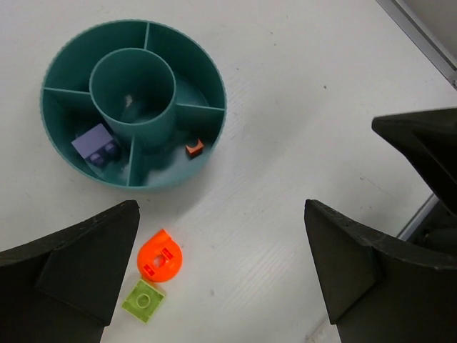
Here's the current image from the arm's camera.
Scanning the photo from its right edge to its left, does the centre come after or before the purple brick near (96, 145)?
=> before
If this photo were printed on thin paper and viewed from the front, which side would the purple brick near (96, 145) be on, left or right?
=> left
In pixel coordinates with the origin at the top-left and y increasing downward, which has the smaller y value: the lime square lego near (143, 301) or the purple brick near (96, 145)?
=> the purple brick
